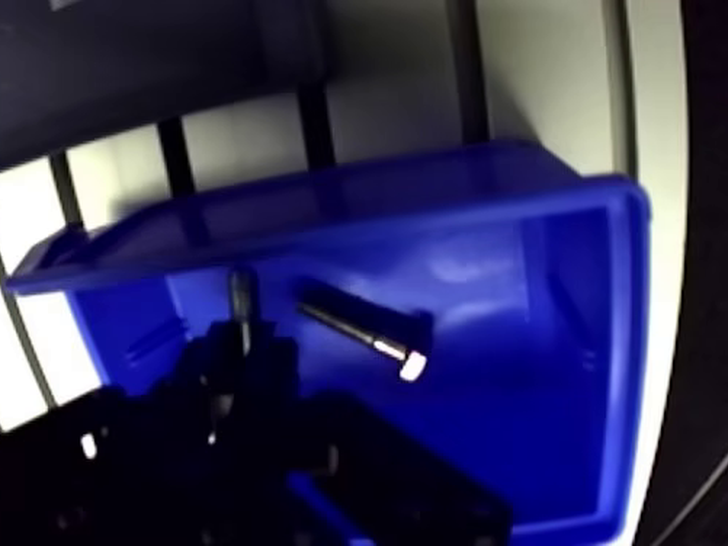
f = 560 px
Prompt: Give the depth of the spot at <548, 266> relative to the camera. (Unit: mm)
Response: Maybe 175 millimetres.

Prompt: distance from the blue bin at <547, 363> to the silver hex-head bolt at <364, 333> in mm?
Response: It's about 64 millimetres.

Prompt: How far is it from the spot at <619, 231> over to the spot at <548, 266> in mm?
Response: It's about 73 millimetres.

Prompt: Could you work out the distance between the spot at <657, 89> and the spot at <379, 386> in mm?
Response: I'd say 143 millimetres.

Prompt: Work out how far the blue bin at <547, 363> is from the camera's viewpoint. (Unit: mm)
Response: Approximately 182 millimetres.

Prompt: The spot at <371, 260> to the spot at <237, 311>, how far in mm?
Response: Around 47 millimetres, point to point.

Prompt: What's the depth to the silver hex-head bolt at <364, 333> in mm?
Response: That's 184 millimetres.

